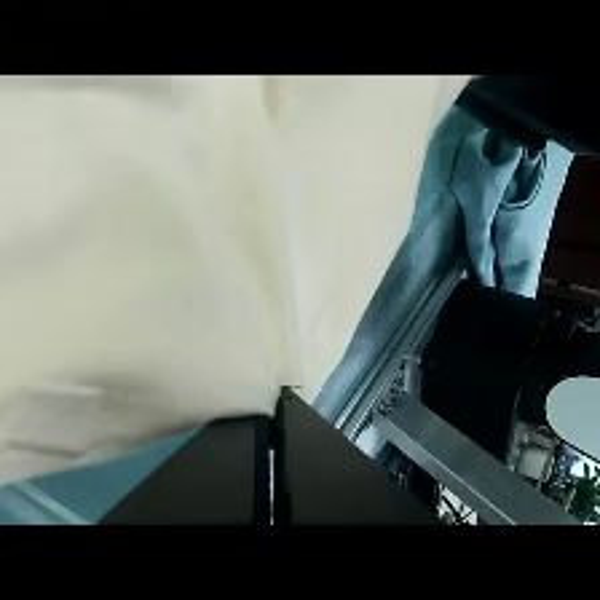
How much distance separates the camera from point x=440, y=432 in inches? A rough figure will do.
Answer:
17 inches
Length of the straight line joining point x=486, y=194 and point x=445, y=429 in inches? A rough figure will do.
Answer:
6 inches
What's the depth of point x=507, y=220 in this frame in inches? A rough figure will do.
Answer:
19 inches
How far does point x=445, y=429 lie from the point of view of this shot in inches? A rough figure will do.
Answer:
17 inches
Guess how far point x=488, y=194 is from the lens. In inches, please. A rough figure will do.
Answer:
17 inches
